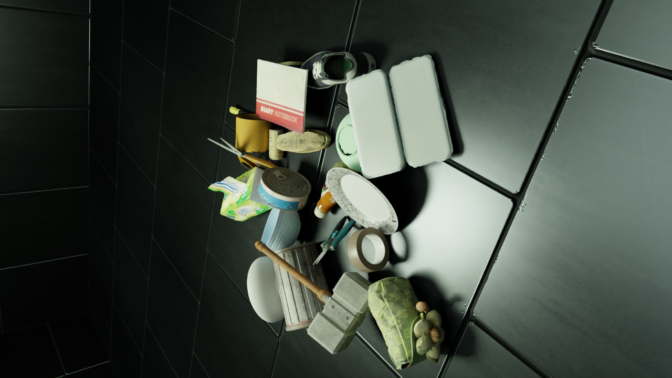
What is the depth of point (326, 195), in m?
1.10
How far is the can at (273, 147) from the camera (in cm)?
130.5
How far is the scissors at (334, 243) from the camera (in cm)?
110.5
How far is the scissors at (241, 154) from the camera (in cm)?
131.8
